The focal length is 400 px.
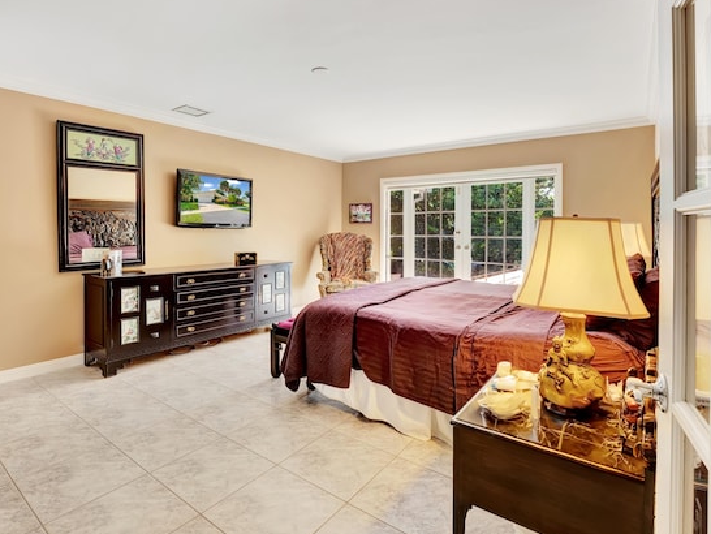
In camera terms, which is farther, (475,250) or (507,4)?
(475,250)

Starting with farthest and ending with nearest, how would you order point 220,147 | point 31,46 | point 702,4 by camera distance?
point 220,147 → point 31,46 → point 702,4

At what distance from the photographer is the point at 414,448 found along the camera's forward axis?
94.4 inches

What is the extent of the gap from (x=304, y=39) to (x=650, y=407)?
2.56 m

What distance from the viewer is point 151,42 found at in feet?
8.32

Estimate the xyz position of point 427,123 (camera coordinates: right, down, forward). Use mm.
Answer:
(794, -1600, 4429)

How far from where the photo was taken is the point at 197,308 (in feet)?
13.4

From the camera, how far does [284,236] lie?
5648 millimetres

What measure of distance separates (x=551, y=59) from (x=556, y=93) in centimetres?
77

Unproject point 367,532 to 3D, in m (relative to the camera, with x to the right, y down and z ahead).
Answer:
(0.05, 1.11, 1.74)

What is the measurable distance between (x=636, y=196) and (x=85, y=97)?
18.2ft

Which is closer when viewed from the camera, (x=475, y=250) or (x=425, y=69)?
(x=425, y=69)

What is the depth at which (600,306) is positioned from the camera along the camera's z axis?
1.27 m

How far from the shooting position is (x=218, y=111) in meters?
4.01

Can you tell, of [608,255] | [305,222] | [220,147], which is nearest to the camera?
[608,255]

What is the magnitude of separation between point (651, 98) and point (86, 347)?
552 cm

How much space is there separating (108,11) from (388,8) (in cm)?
157

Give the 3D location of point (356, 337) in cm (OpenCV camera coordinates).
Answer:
(0, 47, 270)

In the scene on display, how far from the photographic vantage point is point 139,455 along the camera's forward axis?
226cm

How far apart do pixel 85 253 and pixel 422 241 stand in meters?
4.22

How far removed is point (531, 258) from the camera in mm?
1404

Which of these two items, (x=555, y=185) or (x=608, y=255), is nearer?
(x=608, y=255)

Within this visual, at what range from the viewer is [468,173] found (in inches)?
210
